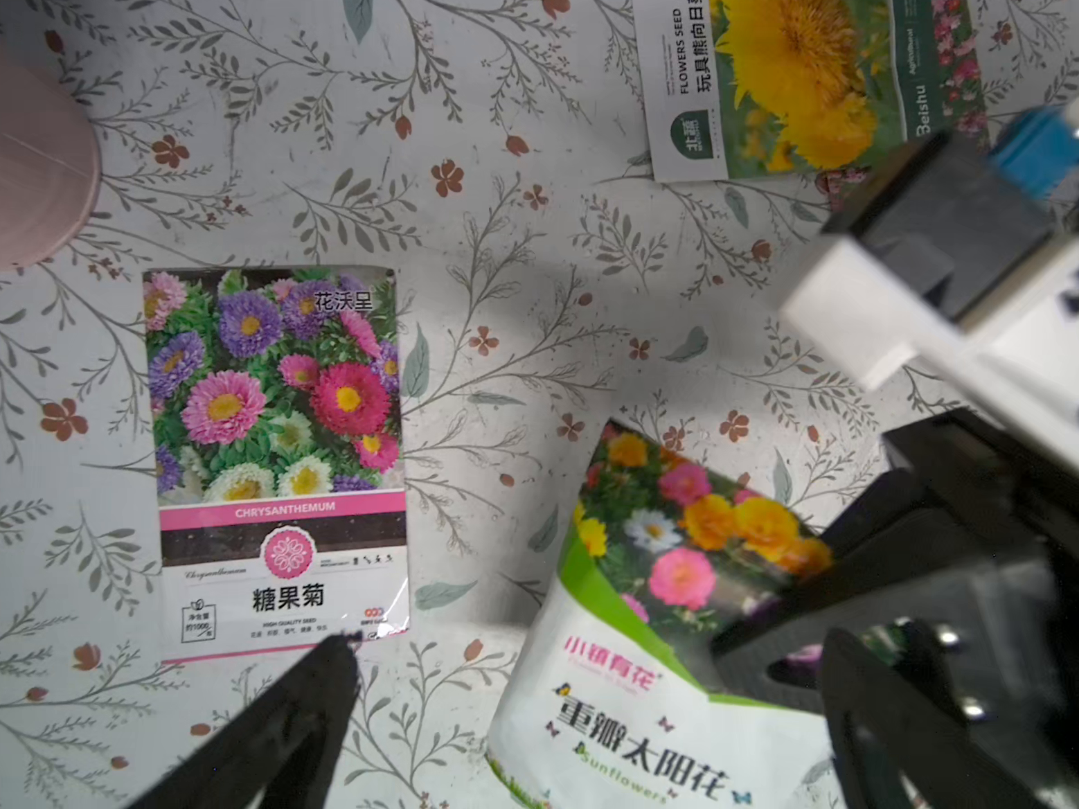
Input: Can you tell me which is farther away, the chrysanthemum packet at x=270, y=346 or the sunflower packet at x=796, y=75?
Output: sunflower packet
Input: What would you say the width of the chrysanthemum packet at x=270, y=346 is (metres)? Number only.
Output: 0.113
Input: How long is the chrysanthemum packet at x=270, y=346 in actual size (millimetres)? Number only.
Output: 174
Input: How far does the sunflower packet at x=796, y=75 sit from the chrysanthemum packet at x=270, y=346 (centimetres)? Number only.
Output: 31.4
